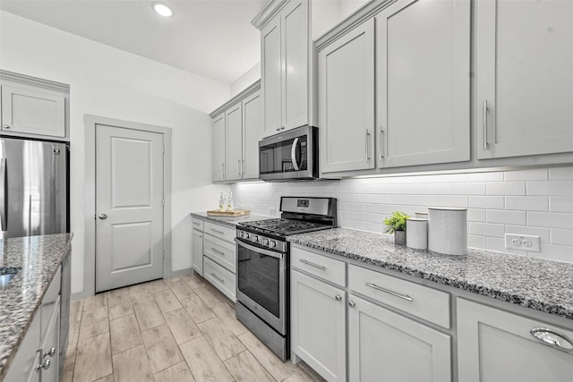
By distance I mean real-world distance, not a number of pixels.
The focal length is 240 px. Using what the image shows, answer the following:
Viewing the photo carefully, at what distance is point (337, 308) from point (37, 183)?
3017 mm

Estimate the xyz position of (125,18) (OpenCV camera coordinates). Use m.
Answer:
(-1.72, -1.85, 2.62)

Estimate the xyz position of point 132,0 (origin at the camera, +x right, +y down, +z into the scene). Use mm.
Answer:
(-1487, -1847, 2373)

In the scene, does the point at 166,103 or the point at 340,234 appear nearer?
the point at 340,234

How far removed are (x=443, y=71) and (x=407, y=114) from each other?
26cm

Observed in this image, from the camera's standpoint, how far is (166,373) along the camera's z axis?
1704 millimetres

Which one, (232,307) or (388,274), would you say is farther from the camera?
(232,307)

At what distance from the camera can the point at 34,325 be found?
0.79 m

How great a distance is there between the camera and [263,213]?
3293 millimetres

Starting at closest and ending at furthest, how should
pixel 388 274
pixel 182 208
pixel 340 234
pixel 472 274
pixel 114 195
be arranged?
pixel 472 274, pixel 388 274, pixel 340 234, pixel 114 195, pixel 182 208

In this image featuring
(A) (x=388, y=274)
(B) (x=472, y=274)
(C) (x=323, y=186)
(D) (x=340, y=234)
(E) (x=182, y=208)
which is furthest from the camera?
(E) (x=182, y=208)

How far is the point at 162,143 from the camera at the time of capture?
346 centimetres

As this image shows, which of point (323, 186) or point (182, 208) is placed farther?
point (182, 208)

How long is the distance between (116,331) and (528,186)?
320 centimetres

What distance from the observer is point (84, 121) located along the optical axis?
2.90 meters

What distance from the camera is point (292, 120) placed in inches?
84.1

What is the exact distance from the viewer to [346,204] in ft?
7.20

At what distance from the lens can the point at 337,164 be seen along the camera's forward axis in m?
1.85

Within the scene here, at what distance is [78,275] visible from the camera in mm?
2891

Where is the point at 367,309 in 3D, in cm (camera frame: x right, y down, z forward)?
(42, 62, 128)

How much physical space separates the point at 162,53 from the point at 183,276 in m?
3.09

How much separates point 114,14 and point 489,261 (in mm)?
3812

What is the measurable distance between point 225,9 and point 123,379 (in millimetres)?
3264
